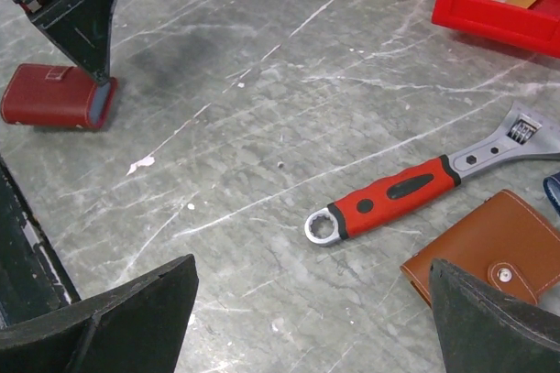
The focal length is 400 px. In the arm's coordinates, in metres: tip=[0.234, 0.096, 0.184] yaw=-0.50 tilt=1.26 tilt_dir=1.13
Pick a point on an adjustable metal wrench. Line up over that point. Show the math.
Adjustable metal wrench: at (530, 137)
Where the gripper would land: (364, 325)
Offset right in the image ~ 0.143 m
Offset up in the image ~ 0.144 m
Image right, in the arm's axes = (cos(yaw), sin(yaw)) = (cos(-0.50), sin(-0.50)) = (0.878, -0.479)
Image up, in the arm's axes = (-sin(yaw), cos(yaw)) = (0.479, 0.878)
Move = offset right * image right + offset up * image up = 0.143 * (0.878, -0.479) + 0.144 * (0.479, 0.878) = (0.195, 0.058) m
Goal = tip + move = (0.234, 0.096) + (0.195, 0.058) = (0.429, 0.154) m
Length of the move = sqrt(0.195**2 + 0.058**2) = 0.203 m
Lined up to begin with (within 0.02 m)? 0.203 >= 0.02, so no
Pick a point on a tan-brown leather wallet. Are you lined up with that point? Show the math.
Tan-brown leather wallet: at (502, 243)
Where the gripper would land: (364, 325)
Offset right in the image ~ 0.106 m
Offset up in the image ~ 0.054 m
Image right, in the arm's axes = (cos(yaw), sin(yaw)) = (cos(-0.50), sin(-0.50)) = (0.878, -0.479)
Image up, in the arm's axes = (-sin(yaw), cos(yaw)) = (0.479, 0.878)
Move = offset right * image right + offset up * image up = 0.106 * (0.878, -0.479) + 0.054 * (0.479, 0.878) = (0.119, -0.003) m
Goal = tip + move = (0.234, 0.096) + (0.119, -0.003) = (0.353, 0.093) m
Length of the move = sqrt(0.119**2 + (-0.003)**2) = 0.119 m
Lined up (within 0.02 m)? 0.119 >= 0.02, so no
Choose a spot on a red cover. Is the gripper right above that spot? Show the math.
Red cover: at (49, 93)
Where the gripper would land: (364, 325)
Offset right in the image ~ -0.330 m
Offset up in the image ~ 0.248 m
Image right, in the arm's axes = (cos(yaw), sin(yaw)) = (cos(-0.50), sin(-0.50)) = (0.878, -0.479)
Image up, in the arm's axes = (-sin(yaw), cos(yaw)) = (0.479, 0.878)
Move = offset right * image right + offset up * image up = -0.330 * (0.878, -0.479) + 0.248 * (0.479, 0.878) = (-0.171, 0.376) m
Goal = tip + move = (0.234, 0.096) + (-0.171, 0.376) = (0.063, 0.472) m
Length of the move = sqrt((-0.171)**2 + 0.376**2) = 0.413 m
Lined up (within 0.02 m)? 0.413 >= 0.02, so no
